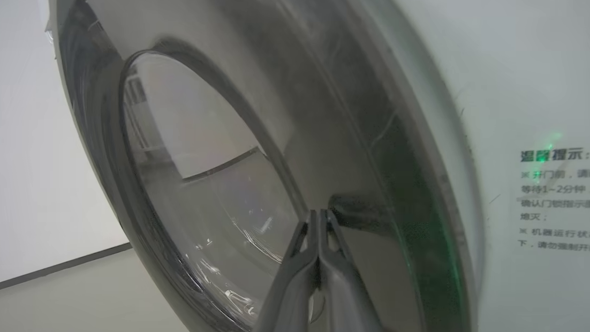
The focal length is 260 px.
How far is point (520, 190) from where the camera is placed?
112mm

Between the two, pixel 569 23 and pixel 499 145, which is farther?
pixel 499 145

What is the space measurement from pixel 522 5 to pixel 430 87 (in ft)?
0.15

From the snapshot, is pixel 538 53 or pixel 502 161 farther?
pixel 502 161

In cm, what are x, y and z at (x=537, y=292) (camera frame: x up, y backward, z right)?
(-6.5, -12.2, 12.3)

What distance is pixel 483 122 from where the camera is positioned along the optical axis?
0.12 m

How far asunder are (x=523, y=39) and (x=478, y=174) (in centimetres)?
6.3

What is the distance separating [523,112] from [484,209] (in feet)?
0.18

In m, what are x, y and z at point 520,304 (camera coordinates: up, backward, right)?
(-0.075, -0.130, 0.122)

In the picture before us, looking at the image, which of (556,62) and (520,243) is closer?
(556,62)

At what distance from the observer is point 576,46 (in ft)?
0.28

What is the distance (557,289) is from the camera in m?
0.12

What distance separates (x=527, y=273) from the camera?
0.12m

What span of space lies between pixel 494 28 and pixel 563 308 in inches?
5.40

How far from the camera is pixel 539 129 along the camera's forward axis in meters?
0.10

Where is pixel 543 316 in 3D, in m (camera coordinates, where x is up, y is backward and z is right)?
(-0.079, -0.123, 0.129)

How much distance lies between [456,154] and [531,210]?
0.04 m

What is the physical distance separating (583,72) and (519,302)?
0.12 m

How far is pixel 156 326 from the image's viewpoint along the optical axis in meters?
0.83

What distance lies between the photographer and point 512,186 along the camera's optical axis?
11.4cm

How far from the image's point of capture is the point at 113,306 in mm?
971
